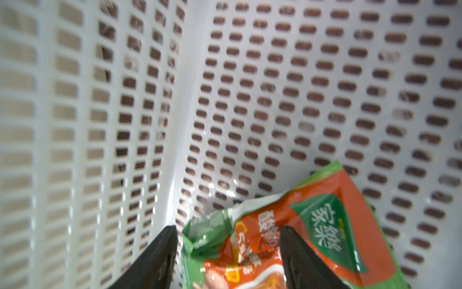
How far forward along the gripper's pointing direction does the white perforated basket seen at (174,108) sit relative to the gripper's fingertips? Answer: approx. 2.4 inches
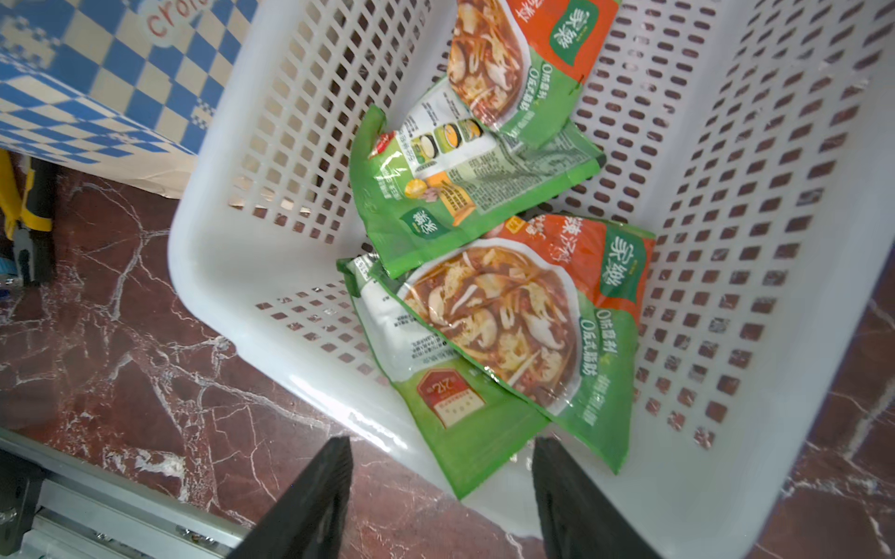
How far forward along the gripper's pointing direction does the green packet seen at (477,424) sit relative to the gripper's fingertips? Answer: approx. 1.2 inches
